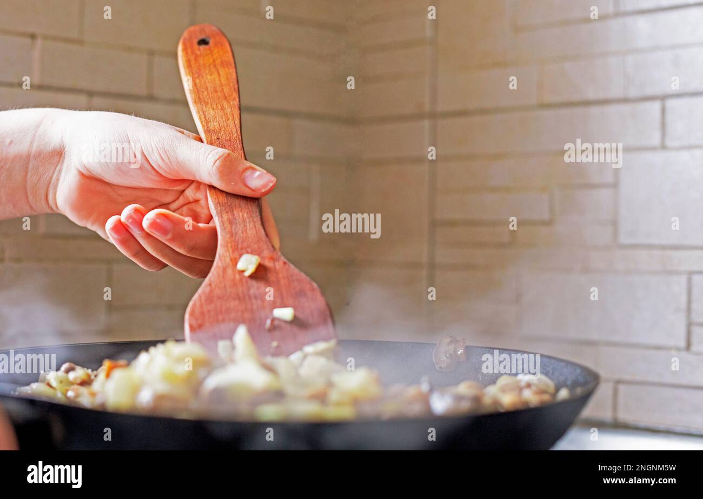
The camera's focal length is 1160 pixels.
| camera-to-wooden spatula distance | 724 mm |
